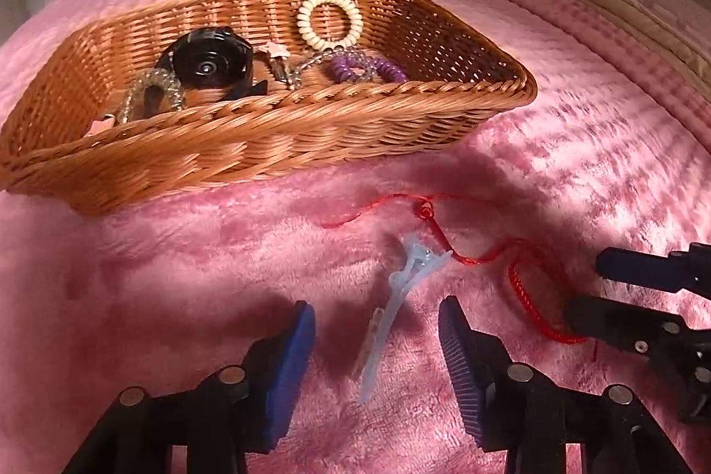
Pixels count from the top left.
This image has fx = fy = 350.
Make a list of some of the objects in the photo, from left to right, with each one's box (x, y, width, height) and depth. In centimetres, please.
- white spiral hair tie: [115, 67, 71, 58], 13.6 cm
- purple spiral hair tie: [331, 50, 77, 33], 21.9 cm

